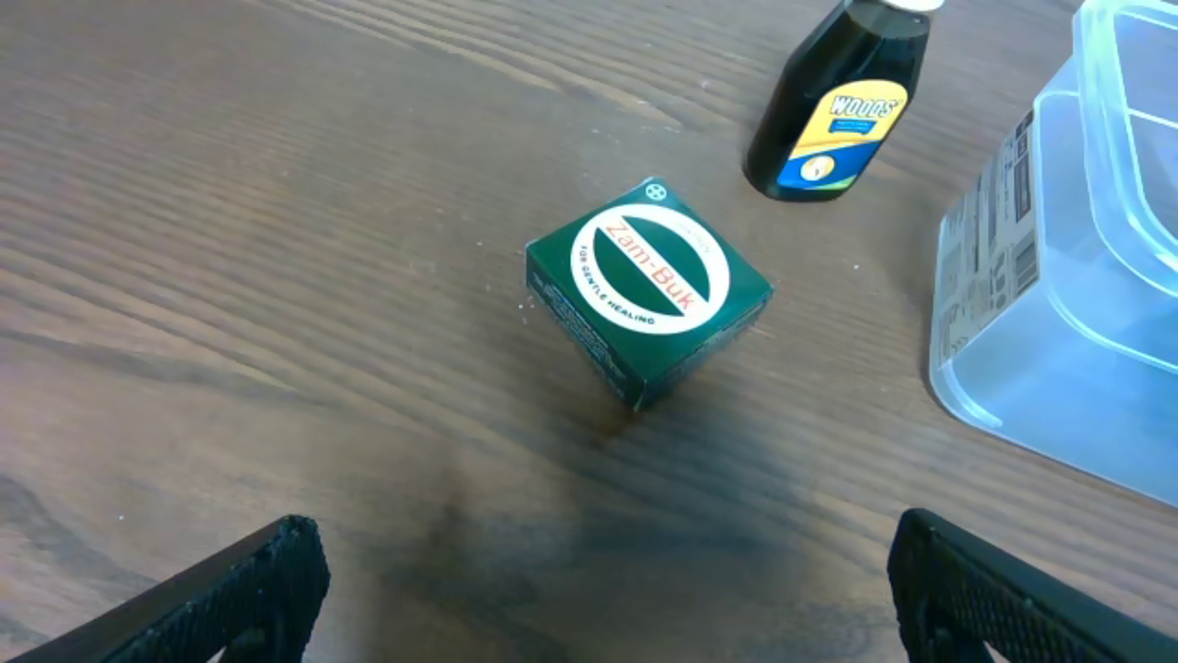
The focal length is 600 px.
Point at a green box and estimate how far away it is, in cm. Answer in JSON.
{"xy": [643, 286], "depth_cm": 20.5}
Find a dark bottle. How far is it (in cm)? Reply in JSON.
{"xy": [831, 111], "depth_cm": 22.8}
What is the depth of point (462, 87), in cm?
28.3
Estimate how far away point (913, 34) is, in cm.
20.8
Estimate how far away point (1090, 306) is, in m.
0.157
